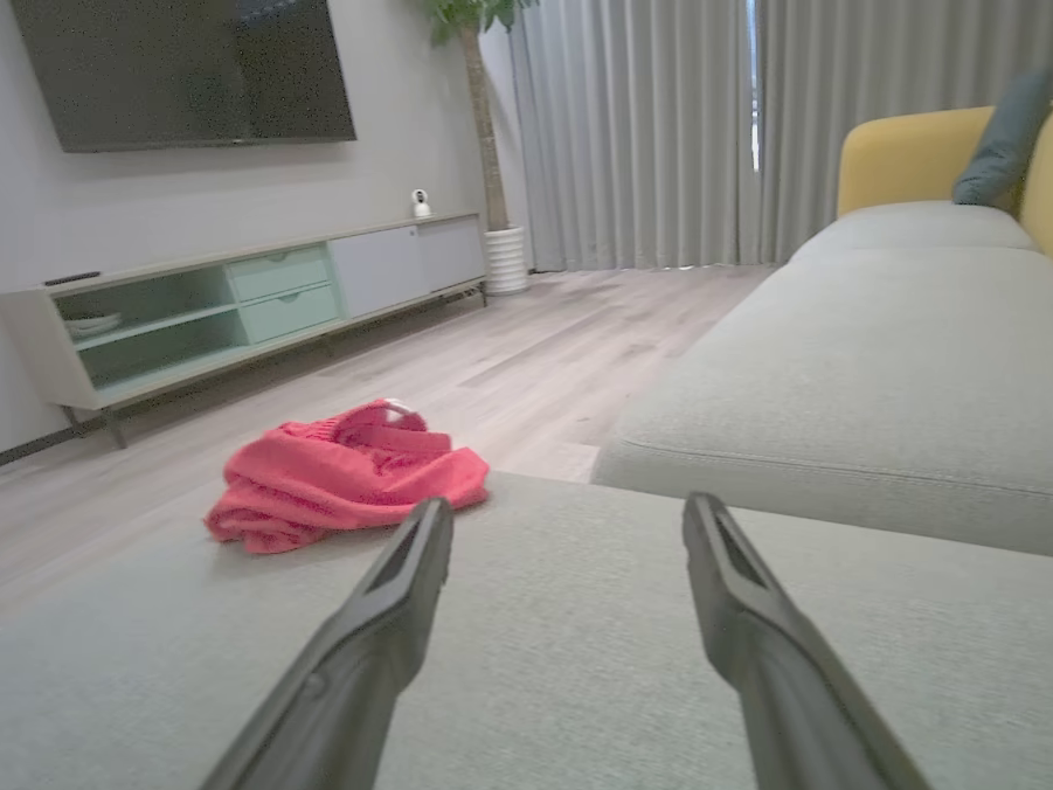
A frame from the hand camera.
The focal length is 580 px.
For a robot that picked up the teal cushion at column 1008, row 141, which way would it carry it to reach the garment at column 343, row 471, left or right in the frame? Left
With the camera as the reference point, is the garment at column 343, row 471 closer or farther than the dark television? Closer
To end up at the teal cushion at column 1008, row 141, should the dark television be nudged left or right? Right
Which way, left or right, should the white ribbed pot at column 504, row 241 be dragged across the image to reach the dark television? Left
Moving the white ribbed pot at column 504, row 241 so it sits at the garment at column 343, row 471: farther from the camera, or closer to the camera? Closer
Moving the white ribbed pot at column 504, row 241 so it sits at the teal cushion at column 1008, row 141: farther from the camera, or closer to the camera? Closer
